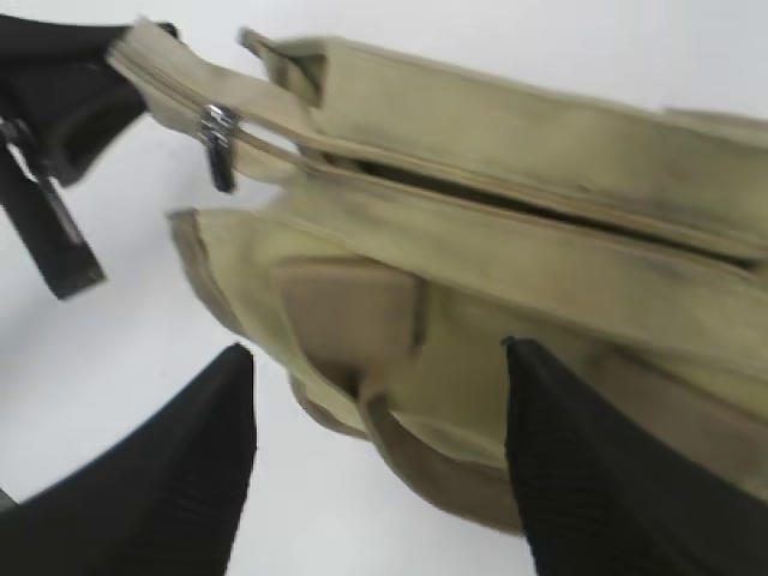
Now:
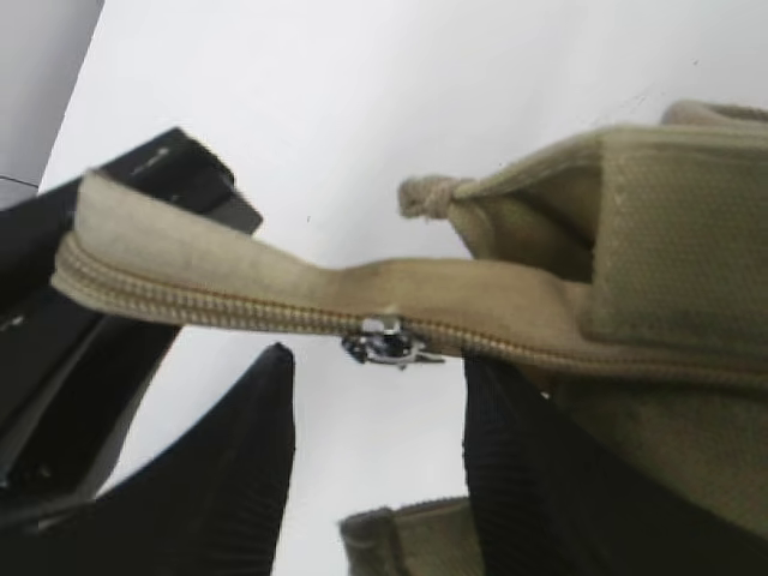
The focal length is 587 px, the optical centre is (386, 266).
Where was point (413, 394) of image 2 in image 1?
hidden
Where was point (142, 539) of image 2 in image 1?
on the gripper
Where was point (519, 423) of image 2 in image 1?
on the gripper
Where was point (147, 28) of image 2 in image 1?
out of view
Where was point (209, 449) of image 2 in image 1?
on the gripper
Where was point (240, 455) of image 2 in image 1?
on the gripper
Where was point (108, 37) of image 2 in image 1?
out of view
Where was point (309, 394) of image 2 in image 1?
[132, 272]
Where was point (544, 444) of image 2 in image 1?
on the gripper
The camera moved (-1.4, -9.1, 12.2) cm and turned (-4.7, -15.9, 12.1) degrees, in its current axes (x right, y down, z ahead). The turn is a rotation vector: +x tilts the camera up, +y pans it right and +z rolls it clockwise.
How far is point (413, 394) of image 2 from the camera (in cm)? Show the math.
Same point in image 1: hidden, so can't triangulate
Depth by eye: about 34.9 cm
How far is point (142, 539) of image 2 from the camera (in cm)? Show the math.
Same point in image 1: it moves with the camera, so can't triangulate
Depth by eye: about 6.1 cm
